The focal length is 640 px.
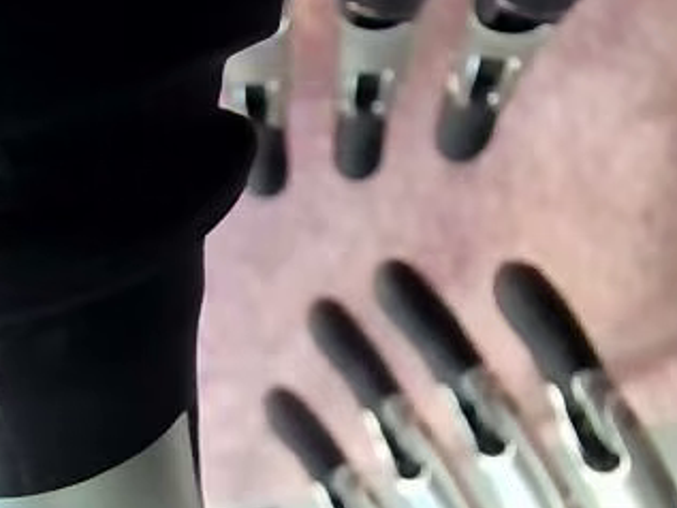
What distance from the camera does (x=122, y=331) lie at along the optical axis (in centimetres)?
6.2

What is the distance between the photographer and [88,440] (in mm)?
66

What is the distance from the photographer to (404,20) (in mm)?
122

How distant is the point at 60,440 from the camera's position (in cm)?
6.4

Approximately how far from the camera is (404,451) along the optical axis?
0.177m

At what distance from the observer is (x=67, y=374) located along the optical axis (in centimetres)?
6.1

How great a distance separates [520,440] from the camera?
17.2 centimetres

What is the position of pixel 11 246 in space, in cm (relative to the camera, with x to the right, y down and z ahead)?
(-2.7, -0.1, 5.2)

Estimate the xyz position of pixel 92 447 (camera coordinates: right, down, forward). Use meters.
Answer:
(-0.026, 0.020, 0.066)

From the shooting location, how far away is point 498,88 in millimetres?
149

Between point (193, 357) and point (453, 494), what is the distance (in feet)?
0.385

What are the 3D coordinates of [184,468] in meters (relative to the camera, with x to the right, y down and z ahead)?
(-0.019, 0.027, 0.081)

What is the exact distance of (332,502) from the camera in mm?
188
